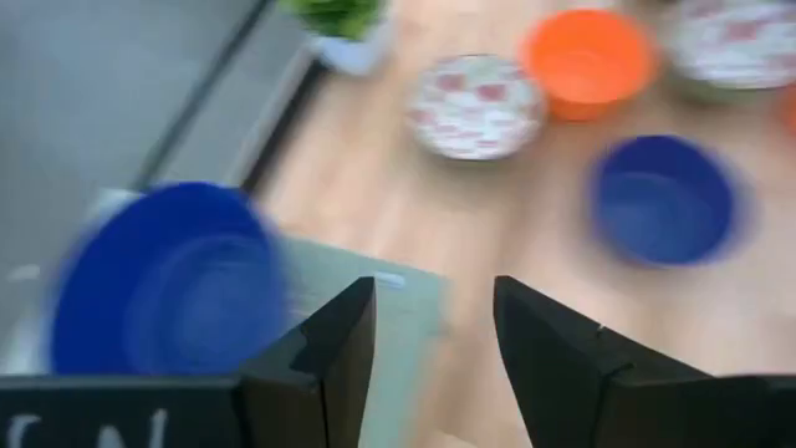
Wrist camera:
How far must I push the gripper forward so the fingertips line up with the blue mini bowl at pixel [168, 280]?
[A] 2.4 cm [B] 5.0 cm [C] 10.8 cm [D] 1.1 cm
C
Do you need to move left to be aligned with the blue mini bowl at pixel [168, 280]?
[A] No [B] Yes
B
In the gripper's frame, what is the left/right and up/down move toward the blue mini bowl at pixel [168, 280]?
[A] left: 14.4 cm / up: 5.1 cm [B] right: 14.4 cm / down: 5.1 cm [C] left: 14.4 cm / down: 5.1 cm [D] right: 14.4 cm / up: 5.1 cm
C
